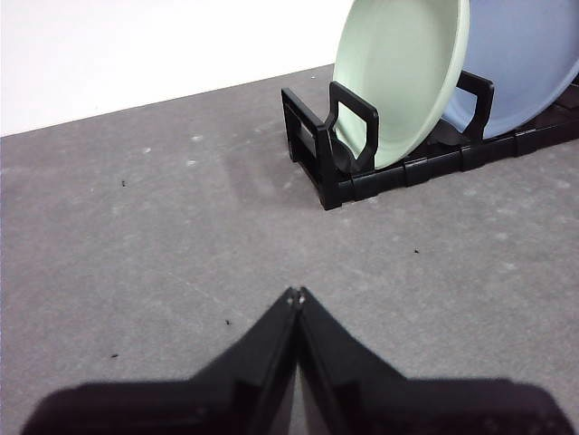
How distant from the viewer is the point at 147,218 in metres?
0.387

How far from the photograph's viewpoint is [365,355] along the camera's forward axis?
3.44 inches

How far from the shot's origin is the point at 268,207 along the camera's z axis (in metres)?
0.378

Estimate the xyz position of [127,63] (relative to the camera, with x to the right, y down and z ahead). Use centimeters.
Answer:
(-26.5, -24.1, 64.6)

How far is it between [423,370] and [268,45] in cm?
61.9

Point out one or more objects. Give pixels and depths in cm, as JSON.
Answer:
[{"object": "blue plate", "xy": [520, 63], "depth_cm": 39.5}, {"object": "green plate", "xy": [398, 76], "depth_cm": 38.9}]

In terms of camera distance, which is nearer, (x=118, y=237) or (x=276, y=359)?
(x=276, y=359)

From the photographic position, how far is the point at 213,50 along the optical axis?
26.65 inches

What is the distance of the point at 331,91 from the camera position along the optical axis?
0.434 meters

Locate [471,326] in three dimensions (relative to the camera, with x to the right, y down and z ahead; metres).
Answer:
(0.104, 0.064, 0.244)

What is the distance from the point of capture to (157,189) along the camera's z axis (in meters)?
0.431

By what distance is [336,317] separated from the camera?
26.3cm

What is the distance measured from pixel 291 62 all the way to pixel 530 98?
450 mm

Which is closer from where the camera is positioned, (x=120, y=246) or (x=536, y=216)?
(x=536, y=216)

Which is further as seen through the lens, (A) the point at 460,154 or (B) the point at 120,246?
(A) the point at 460,154

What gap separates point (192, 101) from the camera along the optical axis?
66.1cm

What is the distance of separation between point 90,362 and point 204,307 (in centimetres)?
7.6

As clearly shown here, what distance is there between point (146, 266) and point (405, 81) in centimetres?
27.8
